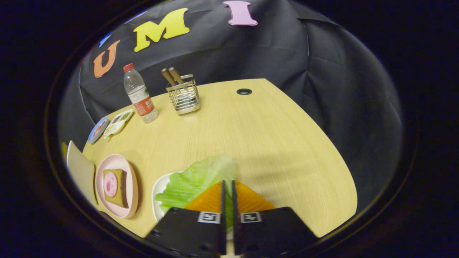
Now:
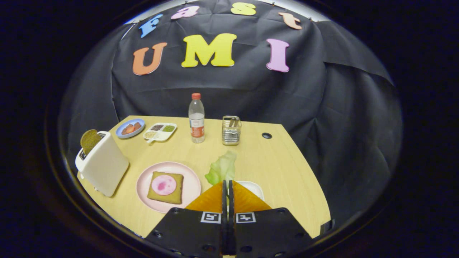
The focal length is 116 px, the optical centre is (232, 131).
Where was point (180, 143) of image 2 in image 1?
[132, 129]
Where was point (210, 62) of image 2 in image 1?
[162, 37]
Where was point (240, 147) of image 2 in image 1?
[202, 113]
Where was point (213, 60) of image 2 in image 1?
[165, 34]
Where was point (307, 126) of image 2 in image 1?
[300, 80]
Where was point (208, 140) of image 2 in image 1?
[162, 115]
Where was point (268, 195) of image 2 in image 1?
hidden
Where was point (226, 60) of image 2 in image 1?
[179, 29]
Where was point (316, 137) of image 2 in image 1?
[314, 93]
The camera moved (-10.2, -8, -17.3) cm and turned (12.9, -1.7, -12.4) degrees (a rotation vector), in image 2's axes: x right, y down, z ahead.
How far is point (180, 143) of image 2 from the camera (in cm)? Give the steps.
Match in image 1: (132, 129)
Lens distortion: too large to triangulate
Estimated depth ≈ 47.8 cm
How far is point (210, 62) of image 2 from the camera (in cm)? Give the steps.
Match in image 1: (162, 37)
Lens distortion: too large to triangulate
Estimated depth ≈ 61.3 cm
